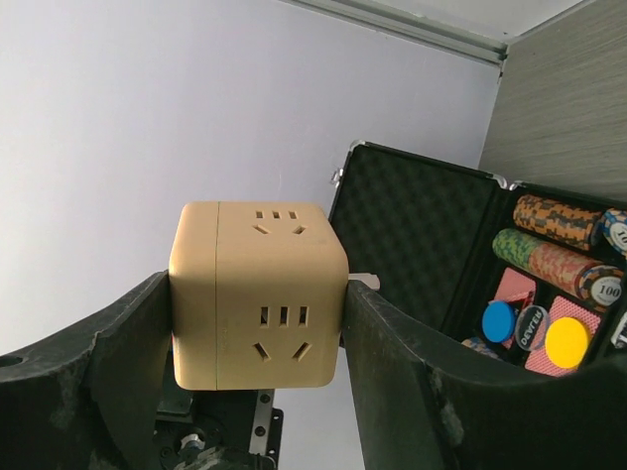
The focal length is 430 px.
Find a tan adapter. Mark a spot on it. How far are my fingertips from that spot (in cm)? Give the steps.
Where the fingertips would meet: at (258, 288), depth ≈ 14.9 cm
Tan adapter: at (257, 263), depth ≈ 13.5 cm
Forward = object depth - fingertip depth = 13.5 - 14.9 = -1.4 cm
Right of the fingertips ≈ 0.0 cm
Down from the fingertips ≈ -0.9 cm
Straight-line distance = √(forward² + right² + down²) = √((-1.4)² + 0.0² + (-0.9)²) = 1.7 cm
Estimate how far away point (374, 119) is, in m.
0.726
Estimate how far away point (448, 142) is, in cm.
74.3
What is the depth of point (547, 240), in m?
0.477
